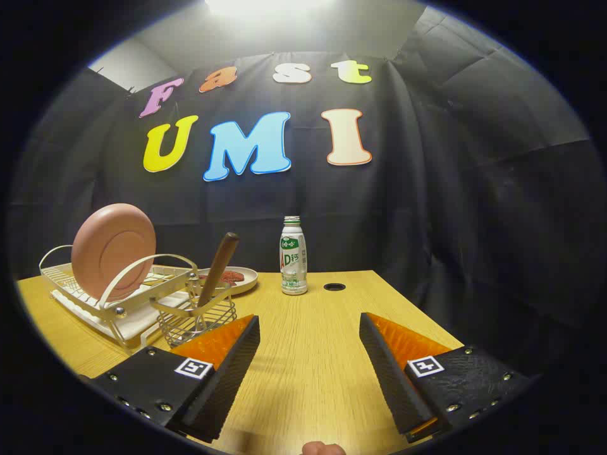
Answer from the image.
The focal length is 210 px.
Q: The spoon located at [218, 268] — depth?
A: approx. 17.1 centimeters
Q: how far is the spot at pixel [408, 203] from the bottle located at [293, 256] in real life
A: approx. 49.7 centimeters
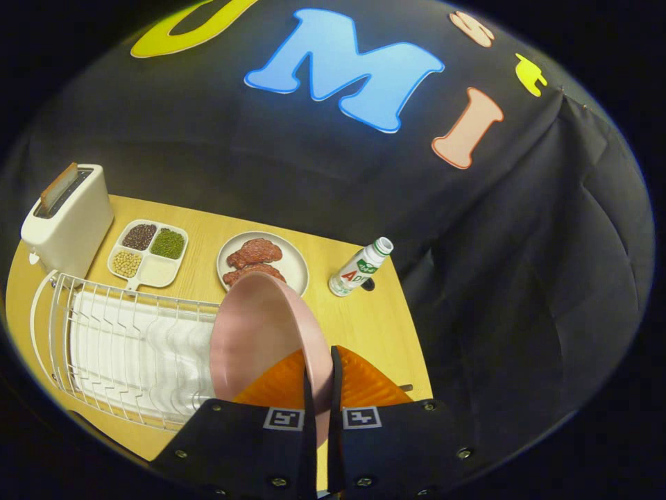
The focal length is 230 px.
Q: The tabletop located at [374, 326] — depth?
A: approx. 52.0 centimeters
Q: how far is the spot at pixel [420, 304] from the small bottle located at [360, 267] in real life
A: approx. 59.1 centimeters
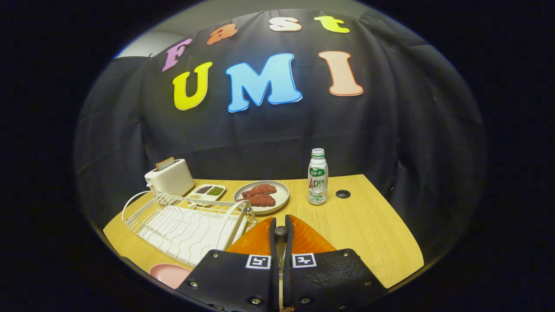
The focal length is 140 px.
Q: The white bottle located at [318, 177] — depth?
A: approx. 38.6 centimeters
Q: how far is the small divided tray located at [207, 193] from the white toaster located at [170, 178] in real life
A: approx. 18.3 centimeters
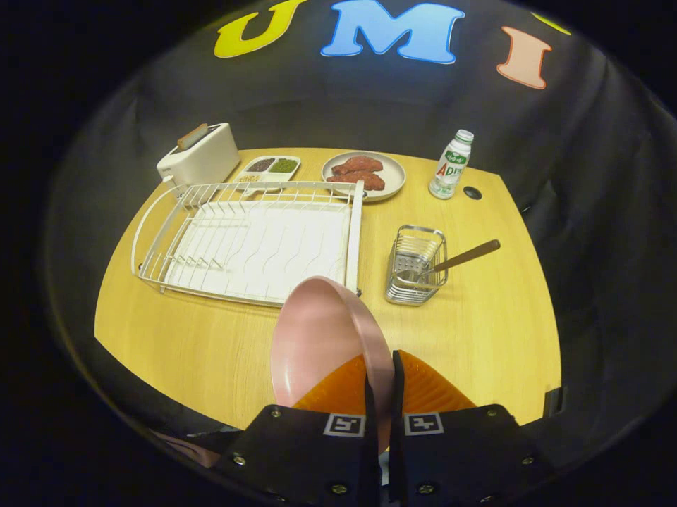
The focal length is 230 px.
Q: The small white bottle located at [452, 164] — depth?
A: approx. 39.9 centimeters
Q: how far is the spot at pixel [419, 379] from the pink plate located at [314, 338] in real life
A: approx. 14.6 centimeters
